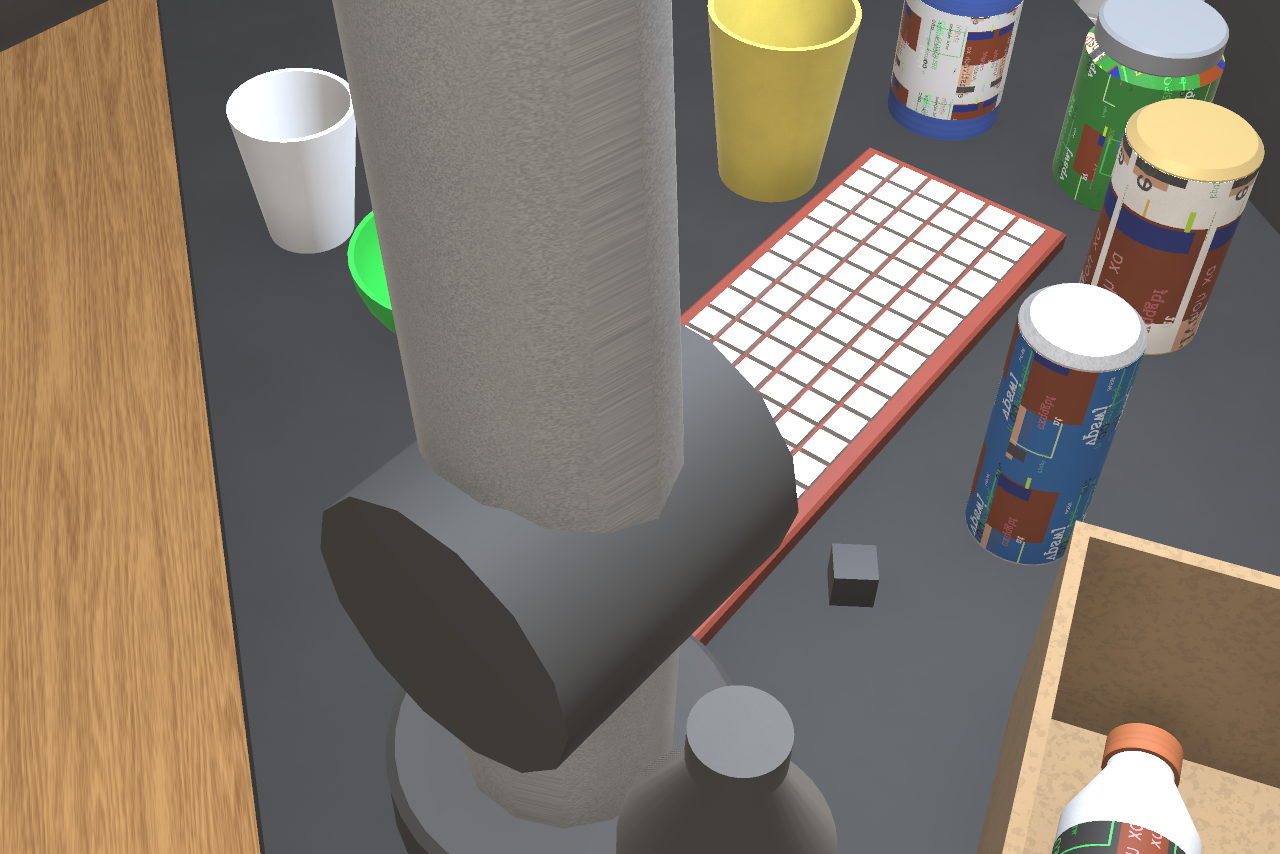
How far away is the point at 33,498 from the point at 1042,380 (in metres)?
1.63

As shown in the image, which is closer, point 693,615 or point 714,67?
point 693,615

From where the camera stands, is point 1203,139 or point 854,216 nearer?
point 1203,139

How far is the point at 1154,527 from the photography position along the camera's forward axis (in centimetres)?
73.6

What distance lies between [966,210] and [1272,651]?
361 mm

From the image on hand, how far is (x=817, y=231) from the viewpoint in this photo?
0.86 metres

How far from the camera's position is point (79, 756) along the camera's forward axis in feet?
5.60

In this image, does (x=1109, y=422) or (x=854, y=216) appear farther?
(x=854, y=216)

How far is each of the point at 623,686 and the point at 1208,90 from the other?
1.785ft

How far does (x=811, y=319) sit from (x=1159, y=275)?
0.17 meters

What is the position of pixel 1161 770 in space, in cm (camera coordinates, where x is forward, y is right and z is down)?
(59.7, 20.2, 13.3)

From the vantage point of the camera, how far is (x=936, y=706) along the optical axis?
663 mm

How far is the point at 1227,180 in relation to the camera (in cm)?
73.1

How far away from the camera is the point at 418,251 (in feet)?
1.31

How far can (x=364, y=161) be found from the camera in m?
0.41

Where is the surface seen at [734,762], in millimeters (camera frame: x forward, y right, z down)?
(421, 26, 92)

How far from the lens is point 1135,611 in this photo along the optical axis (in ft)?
1.95
